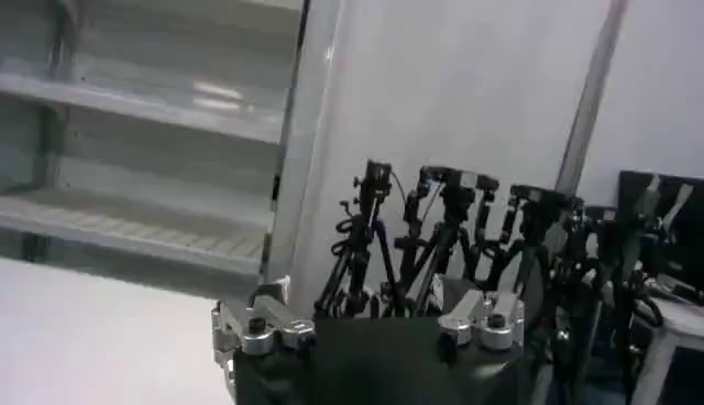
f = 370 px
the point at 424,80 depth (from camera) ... 146 cm.
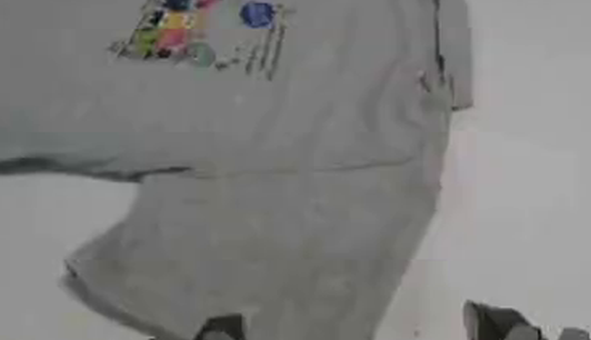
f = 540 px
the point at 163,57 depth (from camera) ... 49 cm.
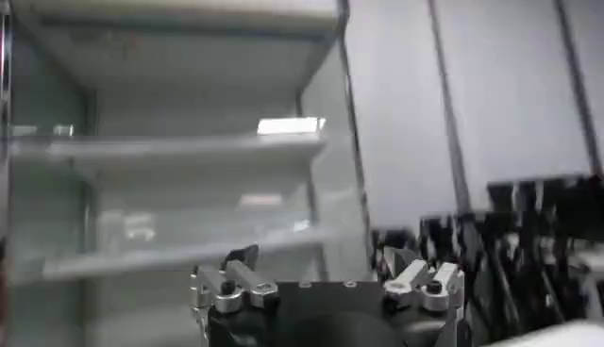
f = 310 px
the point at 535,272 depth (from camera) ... 138 cm.
